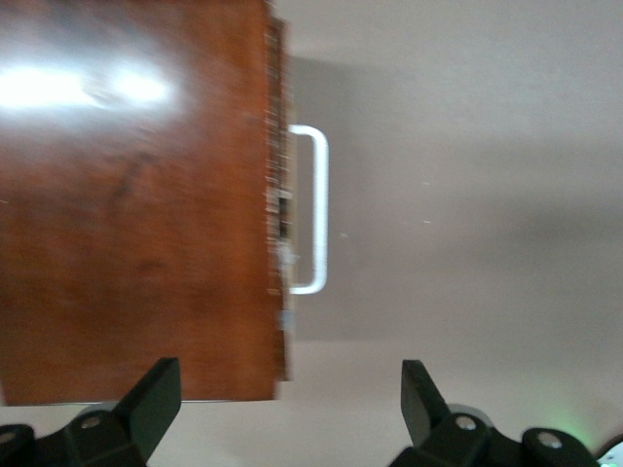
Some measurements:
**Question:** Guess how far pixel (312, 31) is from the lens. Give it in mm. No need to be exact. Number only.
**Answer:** 475

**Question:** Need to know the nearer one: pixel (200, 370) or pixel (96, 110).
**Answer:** pixel (96, 110)

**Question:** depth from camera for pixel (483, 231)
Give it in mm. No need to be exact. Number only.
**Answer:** 549

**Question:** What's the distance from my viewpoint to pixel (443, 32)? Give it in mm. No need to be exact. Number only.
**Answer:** 481

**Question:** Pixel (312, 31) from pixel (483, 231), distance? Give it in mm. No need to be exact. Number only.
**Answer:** 361

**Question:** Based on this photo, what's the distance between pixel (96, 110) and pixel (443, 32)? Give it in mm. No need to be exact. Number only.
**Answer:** 420

